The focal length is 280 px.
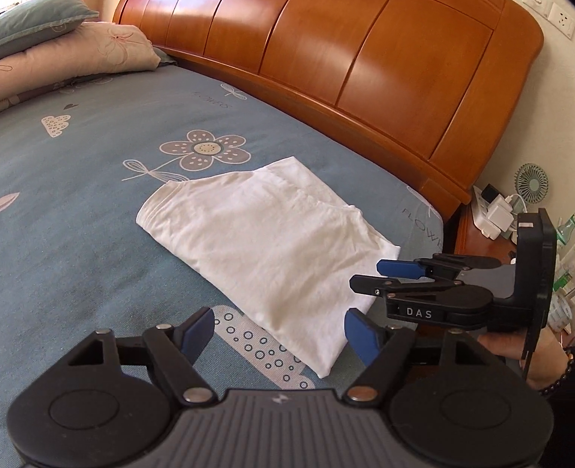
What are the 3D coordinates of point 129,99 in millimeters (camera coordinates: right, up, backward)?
(-390, 341, -556)

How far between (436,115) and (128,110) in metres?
0.68

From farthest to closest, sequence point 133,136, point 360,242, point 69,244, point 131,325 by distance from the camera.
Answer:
point 133,136
point 360,242
point 69,244
point 131,325

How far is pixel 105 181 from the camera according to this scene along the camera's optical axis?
0.35 metres

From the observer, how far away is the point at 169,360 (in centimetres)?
7.2

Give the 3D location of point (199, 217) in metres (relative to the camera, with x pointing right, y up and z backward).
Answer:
(-0.101, 0.020, -0.311)

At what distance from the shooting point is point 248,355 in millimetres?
246

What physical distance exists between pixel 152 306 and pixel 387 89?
24.26 inches

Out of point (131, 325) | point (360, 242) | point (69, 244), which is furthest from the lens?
point (360, 242)

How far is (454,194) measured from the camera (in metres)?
0.54

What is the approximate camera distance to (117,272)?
25.7cm

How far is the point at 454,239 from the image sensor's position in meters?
0.53

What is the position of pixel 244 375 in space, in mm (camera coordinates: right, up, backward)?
(-39, -129, -231)

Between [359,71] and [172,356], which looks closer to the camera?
[172,356]

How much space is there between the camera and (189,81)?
2.365 ft

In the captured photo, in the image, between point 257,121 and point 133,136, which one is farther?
point 257,121

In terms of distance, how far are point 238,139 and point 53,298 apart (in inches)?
16.92

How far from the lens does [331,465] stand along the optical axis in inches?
1.48

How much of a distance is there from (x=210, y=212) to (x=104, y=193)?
16.8cm

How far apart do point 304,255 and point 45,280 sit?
0.987 ft

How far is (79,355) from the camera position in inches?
2.61

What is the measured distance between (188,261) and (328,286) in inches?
6.08

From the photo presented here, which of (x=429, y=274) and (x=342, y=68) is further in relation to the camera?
(x=342, y=68)
